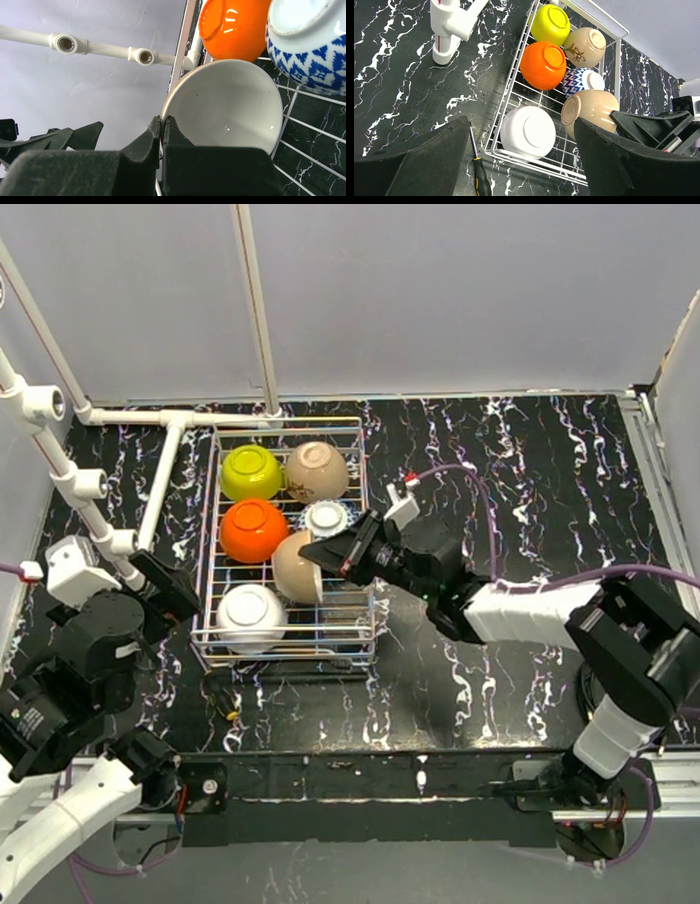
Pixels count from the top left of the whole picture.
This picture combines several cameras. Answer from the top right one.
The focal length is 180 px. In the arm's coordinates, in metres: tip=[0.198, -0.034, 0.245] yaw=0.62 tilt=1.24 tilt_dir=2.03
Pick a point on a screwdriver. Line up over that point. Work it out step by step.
Screwdriver: pixel (481, 184)
Spot straight below the gripper: (470, 142)
Error right in the picture ≈ 0.023 m
Error up in the picture ≈ -0.075 m
Picture right, in the arm's axes = (cos(yaw), sin(yaw)) = (cos(0.62), sin(0.62)) = (0.814, 0.581)
Picture up, in the arm's axes = (-sin(yaw), cos(yaw)) = (-0.581, 0.814)
Move = error right × picture right + error up × picture up = 0.023 × (0.814, 0.581) + (-0.075) × (-0.581, 0.814) = (0.062, -0.048) m
Goal = tip + move = (0.198, -0.034) + (0.062, -0.048) = (0.260, -0.082) m
Distance to move = √(0.062² + (-0.048)²) = 0.078 m
Lined up before the move (within 0.02 m)? 0.078 ≥ 0.02, so no
